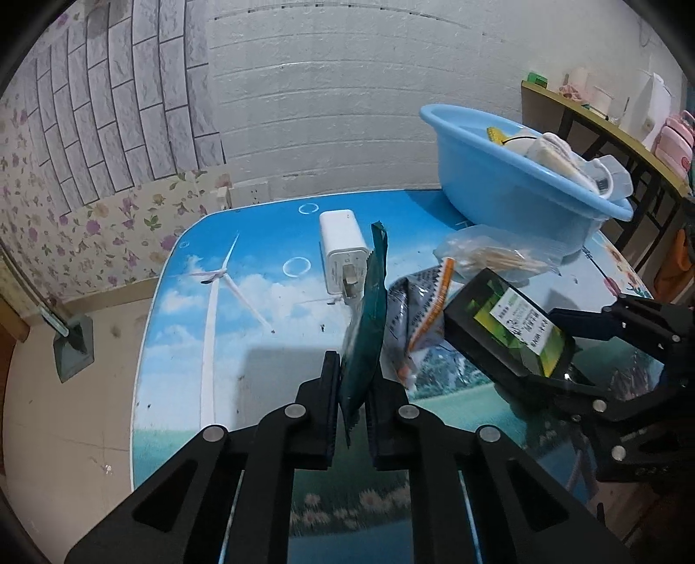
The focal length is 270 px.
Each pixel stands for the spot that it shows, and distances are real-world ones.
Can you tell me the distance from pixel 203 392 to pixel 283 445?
96 millimetres

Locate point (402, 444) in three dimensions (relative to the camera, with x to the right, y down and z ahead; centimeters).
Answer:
(1.5, 4.4, 6.7)

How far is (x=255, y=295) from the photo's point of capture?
177 millimetres

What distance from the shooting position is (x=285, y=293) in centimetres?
17.8

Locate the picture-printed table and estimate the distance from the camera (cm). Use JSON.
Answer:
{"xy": [208, 313], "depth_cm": 16.6}

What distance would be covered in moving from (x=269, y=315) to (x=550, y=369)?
175mm

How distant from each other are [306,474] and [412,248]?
17.9 cm

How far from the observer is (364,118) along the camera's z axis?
0.58m

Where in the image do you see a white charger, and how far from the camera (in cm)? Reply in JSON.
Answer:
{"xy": [342, 249], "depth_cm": 15.1}

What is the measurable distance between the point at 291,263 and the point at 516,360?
0.547ft

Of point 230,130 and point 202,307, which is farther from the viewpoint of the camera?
point 230,130

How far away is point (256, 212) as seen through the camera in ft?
0.81

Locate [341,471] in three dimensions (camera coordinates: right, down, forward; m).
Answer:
(-0.004, 0.087, 0.106)

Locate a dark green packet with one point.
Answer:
(363, 329)

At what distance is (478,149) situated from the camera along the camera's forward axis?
0.16m

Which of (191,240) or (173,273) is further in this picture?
(191,240)

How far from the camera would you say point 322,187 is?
0.71 m

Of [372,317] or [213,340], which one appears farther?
[213,340]

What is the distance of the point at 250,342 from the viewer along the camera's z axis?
153mm

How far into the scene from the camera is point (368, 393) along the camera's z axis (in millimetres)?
87
